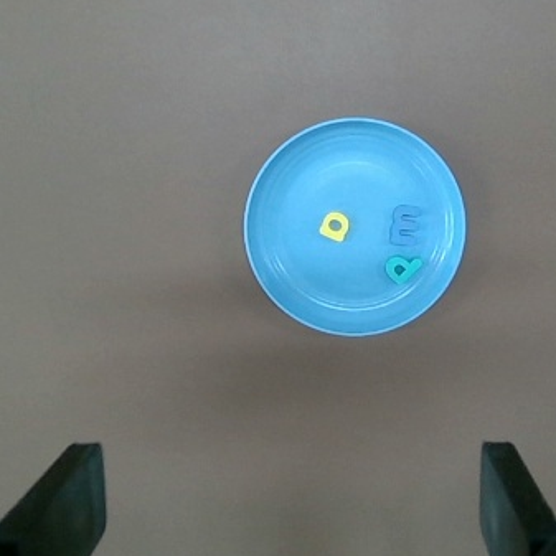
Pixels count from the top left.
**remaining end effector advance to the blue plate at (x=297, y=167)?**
41.7 cm more.

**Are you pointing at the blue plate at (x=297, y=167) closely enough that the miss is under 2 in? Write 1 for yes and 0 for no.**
0

